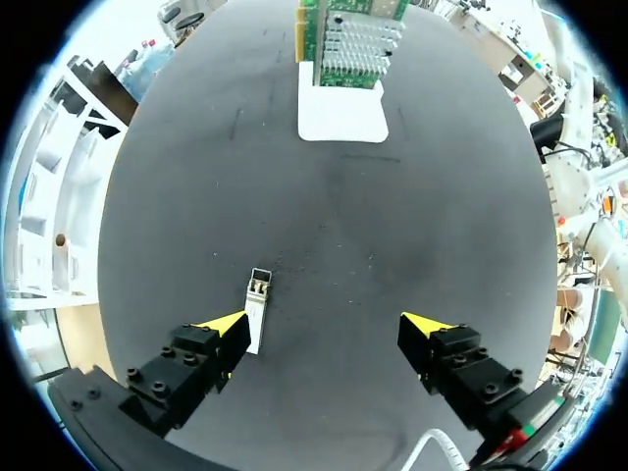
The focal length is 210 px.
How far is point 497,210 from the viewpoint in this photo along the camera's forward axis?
0.563ft

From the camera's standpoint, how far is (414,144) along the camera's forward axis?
6.75 inches

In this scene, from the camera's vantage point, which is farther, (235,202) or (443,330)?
(235,202)

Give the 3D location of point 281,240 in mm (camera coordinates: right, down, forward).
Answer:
(-31, 1, 150)

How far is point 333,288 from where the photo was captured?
0.15m

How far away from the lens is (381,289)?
151 millimetres

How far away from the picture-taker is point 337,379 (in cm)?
13.8

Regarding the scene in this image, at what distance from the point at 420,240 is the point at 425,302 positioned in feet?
0.17

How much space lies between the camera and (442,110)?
183 mm

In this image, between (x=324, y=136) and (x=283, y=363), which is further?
(x=324, y=136)

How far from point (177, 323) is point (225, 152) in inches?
6.08

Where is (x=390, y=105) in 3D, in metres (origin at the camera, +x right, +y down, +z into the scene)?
(0.070, -0.142, 0.177)

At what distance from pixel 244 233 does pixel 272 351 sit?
0.09m

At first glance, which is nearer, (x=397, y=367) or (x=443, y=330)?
(x=443, y=330)

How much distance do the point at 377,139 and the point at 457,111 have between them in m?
0.15

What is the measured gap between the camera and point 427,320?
0.291ft

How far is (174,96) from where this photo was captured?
0.16 m

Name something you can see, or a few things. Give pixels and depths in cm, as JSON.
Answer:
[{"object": "module", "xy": [258, 304], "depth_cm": 13.7}]
